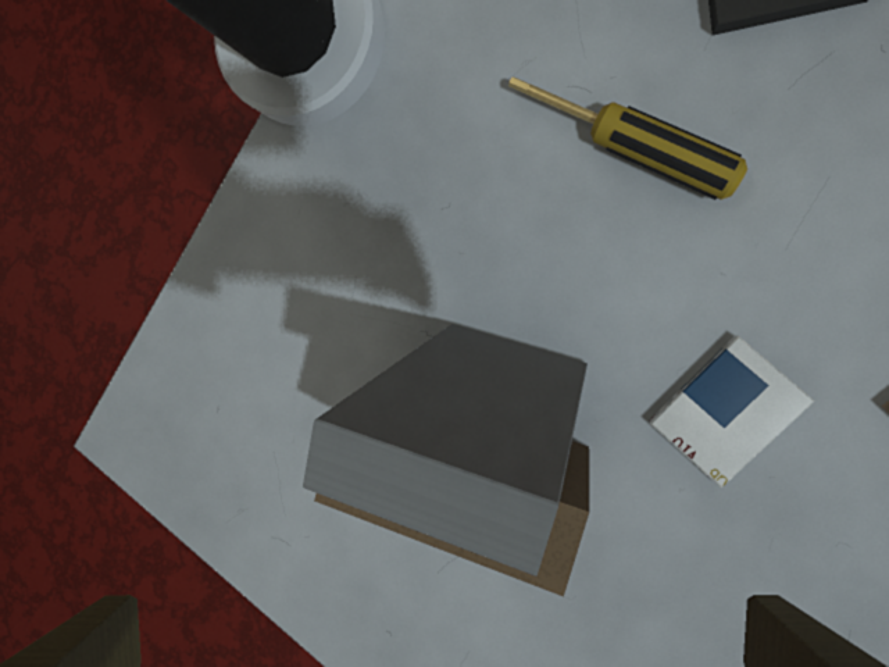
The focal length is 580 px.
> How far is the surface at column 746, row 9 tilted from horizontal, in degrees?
1
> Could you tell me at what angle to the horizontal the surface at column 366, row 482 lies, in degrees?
10
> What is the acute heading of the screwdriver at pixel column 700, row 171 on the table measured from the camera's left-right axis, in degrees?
28
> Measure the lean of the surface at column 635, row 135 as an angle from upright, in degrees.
83
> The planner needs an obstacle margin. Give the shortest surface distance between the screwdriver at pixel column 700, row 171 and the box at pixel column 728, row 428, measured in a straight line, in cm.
6
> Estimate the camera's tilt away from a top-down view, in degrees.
14
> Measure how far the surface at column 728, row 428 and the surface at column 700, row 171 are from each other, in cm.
12
